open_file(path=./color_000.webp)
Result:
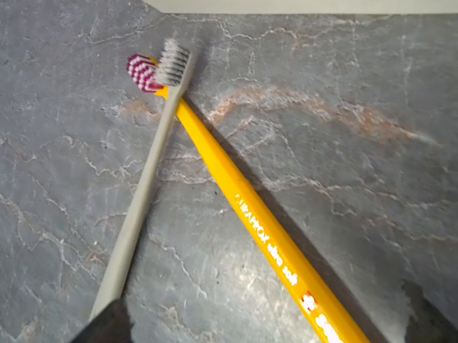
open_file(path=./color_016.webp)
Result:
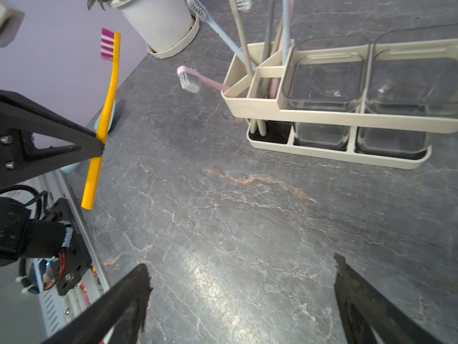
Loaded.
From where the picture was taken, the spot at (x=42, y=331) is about three hundred sixty millimetres away.
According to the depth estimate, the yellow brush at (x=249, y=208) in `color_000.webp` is one hundred fifty-six millimetres from the camera.
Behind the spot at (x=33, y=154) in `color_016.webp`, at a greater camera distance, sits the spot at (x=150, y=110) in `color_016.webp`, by two hundred ninety-four millimetres.
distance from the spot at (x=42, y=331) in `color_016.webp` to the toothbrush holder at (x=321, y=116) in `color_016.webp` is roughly five hundred forty-six millimetres
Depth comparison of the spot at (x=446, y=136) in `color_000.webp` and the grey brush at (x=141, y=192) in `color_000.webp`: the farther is the grey brush at (x=141, y=192) in `color_000.webp`.
